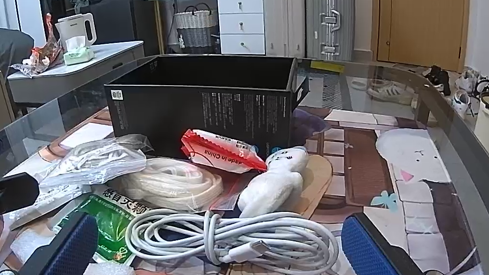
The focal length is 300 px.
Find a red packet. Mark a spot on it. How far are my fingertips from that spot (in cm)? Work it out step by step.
Where the fingertips would meet: pixel (223, 215), depth ≈ 12.9 cm
Red packet: pixel (223, 153), depth ≈ 20.9 cm
Forward = object depth − fingertip depth = 20.9 − 12.9 = 8.0 cm
Right of the fingertips ≈ 0.1 cm
Down from the fingertips ≈ -2.2 cm
Distance = √(forward² + right² + down²) = √(8.0² + 0.1² + (-2.2)²) = 8.3 cm
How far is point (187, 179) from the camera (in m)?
0.210
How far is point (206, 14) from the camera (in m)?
2.183
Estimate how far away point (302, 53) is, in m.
2.040
